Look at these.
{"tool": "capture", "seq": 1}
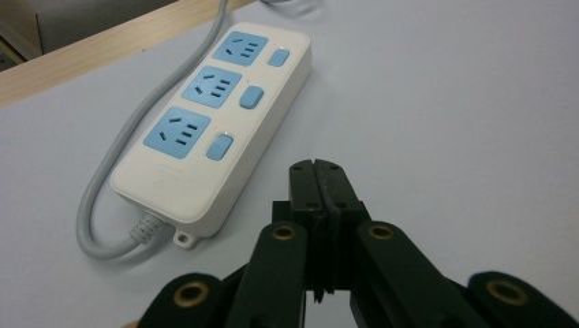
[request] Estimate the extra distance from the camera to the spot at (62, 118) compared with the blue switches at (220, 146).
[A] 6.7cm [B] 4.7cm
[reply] [A] 6.7cm
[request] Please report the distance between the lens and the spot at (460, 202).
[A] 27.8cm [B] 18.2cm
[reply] [B] 18.2cm
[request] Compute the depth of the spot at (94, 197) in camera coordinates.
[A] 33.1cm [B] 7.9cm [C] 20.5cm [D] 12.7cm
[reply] [C] 20.5cm
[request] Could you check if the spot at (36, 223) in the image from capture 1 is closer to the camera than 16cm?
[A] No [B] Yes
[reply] [A] No
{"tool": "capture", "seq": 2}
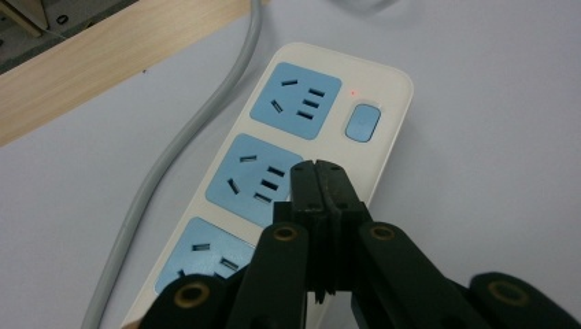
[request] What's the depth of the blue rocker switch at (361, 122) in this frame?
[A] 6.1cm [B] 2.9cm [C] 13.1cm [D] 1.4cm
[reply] [C] 13.1cm
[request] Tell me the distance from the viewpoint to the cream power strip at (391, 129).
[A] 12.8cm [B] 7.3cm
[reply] [A] 12.8cm
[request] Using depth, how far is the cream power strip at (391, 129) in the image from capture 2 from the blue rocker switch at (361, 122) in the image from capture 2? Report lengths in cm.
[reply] 1.3cm
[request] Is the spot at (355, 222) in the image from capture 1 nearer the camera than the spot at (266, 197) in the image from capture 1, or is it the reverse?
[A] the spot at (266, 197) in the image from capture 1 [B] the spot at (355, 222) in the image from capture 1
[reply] [B] the spot at (355, 222) in the image from capture 1
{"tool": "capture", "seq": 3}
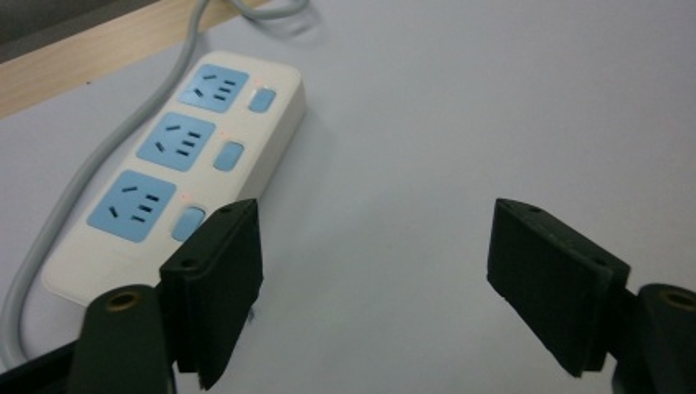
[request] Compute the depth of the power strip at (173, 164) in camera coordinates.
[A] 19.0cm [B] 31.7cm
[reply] [A] 19.0cm
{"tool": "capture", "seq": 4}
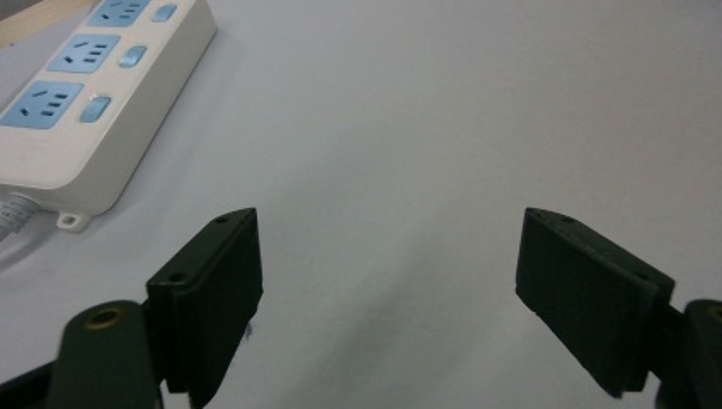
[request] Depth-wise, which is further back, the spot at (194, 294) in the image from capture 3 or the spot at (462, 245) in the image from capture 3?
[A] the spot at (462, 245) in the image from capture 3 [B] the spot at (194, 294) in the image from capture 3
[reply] [A] the spot at (462, 245) in the image from capture 3
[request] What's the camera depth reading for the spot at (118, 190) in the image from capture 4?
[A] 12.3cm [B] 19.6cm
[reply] [B] 19.6cm
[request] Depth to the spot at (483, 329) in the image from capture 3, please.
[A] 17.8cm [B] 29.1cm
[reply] [A] 17.8cm
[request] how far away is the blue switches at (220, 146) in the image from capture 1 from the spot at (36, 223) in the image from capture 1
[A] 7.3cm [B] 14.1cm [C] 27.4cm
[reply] [B] 14.1cm
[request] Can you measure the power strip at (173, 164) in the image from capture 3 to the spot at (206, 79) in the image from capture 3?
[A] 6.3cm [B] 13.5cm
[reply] [A] 6.3cm
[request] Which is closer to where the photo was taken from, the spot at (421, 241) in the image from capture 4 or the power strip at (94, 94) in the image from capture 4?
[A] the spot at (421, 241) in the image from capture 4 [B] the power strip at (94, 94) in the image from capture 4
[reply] [A] the spot at (421, 241) in the image from capture 4
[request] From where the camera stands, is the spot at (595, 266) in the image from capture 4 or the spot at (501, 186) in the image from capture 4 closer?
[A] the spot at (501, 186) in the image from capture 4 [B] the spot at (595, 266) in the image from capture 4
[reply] [B] the spot at (595, 266) in the image from capture 4
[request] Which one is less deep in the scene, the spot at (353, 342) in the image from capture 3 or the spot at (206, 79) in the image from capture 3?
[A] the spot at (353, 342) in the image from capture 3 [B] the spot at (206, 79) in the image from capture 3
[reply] [A] the spot at (353, 342) in the image from capture 3
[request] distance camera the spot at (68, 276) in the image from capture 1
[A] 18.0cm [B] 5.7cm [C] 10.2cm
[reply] [A] 18.0cm
